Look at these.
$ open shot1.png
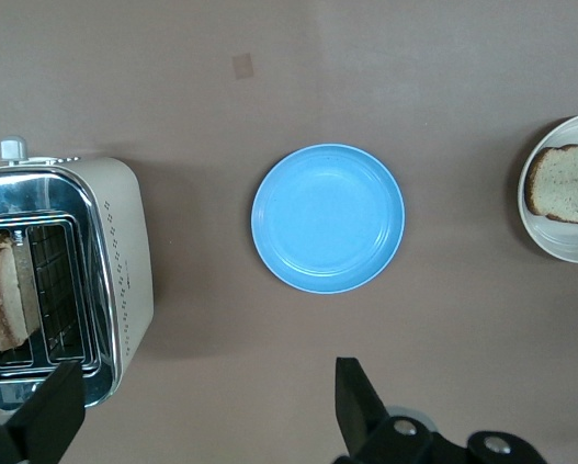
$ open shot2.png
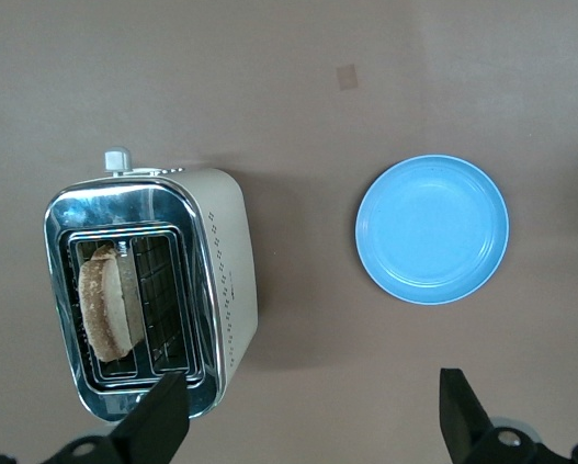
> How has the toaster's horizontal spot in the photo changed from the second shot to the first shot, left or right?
left
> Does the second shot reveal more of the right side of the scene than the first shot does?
no
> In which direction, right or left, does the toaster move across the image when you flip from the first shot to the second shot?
right
